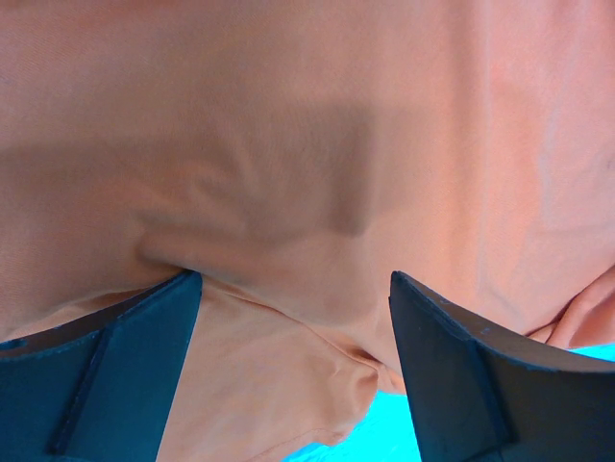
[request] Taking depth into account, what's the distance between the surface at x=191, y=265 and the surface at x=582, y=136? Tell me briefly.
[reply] About 23.6 cm apart.
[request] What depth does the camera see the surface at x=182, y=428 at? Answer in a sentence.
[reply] It's roughly 19.8 cm from the lens.
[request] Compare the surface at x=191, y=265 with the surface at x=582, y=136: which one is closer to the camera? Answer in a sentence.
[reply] The surface at x=191, y=265 sits closer.
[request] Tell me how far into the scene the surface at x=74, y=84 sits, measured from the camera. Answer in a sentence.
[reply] It's 10.3 cm away.
